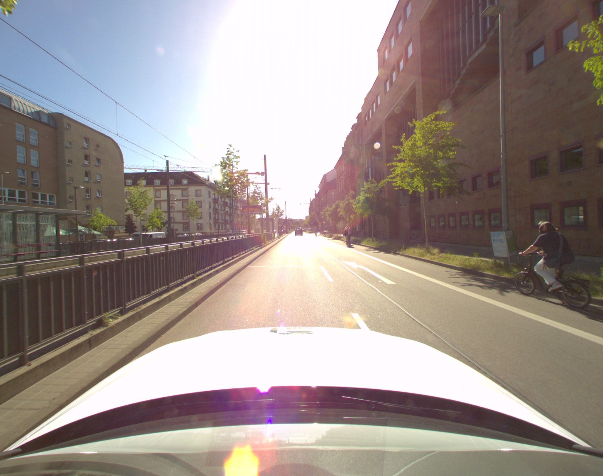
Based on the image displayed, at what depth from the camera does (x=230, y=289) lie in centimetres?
662

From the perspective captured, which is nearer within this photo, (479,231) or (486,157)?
(486,157)

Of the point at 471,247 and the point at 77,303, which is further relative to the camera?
the point at 471,247

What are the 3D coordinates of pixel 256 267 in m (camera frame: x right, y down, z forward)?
(-1.87, 1.18, 10.58)

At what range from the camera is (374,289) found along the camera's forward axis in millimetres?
6784

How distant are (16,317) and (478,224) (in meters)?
17.8

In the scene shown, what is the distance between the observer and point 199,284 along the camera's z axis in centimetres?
667

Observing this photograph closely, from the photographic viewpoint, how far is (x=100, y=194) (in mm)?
43011

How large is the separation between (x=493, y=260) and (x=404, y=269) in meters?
2.95

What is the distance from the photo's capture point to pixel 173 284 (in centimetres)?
538

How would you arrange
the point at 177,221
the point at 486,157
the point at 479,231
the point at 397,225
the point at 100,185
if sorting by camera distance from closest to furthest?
the point at 486,157 → the point at 479,231 → the point at 397,225 → the point at 100,185 → the point at 177,221

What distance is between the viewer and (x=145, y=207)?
22647 mm

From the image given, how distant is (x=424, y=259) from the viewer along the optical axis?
12.5 metres

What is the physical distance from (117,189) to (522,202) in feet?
188

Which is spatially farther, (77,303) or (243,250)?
(243,250)

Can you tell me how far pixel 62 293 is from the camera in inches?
109

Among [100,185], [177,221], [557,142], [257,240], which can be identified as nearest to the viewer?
[557,142]

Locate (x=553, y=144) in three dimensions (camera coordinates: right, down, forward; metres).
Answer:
(9.47, -3.49, 10.21)

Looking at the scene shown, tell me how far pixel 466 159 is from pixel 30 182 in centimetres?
4776

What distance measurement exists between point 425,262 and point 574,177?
5683 millimetres

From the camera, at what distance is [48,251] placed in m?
14.2

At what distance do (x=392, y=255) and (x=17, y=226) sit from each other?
2030 centimetres

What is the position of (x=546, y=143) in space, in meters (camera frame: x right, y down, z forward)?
(9.49, -3.64, 10.53)
